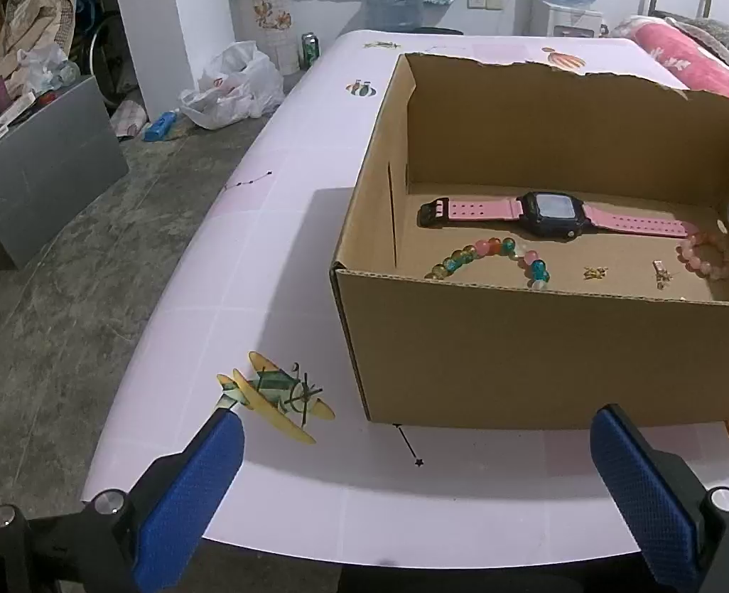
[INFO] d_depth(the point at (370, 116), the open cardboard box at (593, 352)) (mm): 300
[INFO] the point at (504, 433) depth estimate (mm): 211
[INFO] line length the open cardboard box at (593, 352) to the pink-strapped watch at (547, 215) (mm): 171
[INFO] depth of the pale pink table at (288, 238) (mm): 323
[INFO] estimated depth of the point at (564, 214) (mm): 288
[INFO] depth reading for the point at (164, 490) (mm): 75
